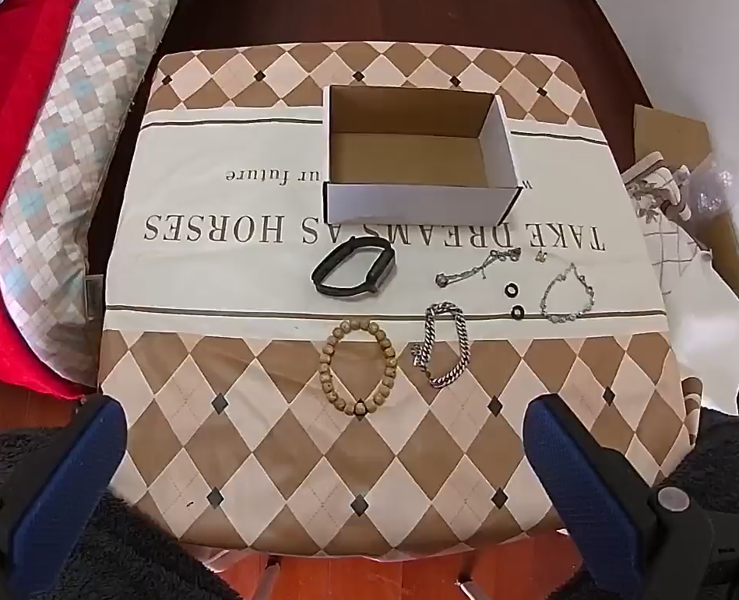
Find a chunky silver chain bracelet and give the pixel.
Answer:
(443, 343)

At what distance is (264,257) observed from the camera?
1.453ft

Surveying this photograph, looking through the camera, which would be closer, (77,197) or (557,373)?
(557,373)

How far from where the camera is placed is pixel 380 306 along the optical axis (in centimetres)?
43.6

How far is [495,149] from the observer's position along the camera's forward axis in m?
0.463

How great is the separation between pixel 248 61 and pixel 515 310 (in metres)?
0.433

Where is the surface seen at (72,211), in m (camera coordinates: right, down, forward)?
(-0.335, -0.096, 0.461)

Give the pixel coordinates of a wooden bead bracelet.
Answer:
(357, 366)

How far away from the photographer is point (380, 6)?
1.237m

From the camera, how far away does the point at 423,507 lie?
37.7cm

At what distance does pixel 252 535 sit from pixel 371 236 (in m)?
0.283

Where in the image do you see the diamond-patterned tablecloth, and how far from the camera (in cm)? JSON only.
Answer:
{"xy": [289, 461], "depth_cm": 38.2}

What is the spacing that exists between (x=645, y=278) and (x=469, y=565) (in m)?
0.581

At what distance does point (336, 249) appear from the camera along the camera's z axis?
430 mm

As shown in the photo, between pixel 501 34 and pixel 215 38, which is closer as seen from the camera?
pixel 215 38

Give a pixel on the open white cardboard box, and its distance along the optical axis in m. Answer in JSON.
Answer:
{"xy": [417, 153], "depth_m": 0.497}

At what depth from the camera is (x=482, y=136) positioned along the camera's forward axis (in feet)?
1.640

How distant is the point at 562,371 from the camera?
428 millimetres

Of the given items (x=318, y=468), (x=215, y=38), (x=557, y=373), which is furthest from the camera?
(x=215, y=38)

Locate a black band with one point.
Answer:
(352,267)

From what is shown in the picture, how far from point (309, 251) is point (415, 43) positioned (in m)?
0.333

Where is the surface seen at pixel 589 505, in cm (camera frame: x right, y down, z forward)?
(4.5, 4.3, 8.4)
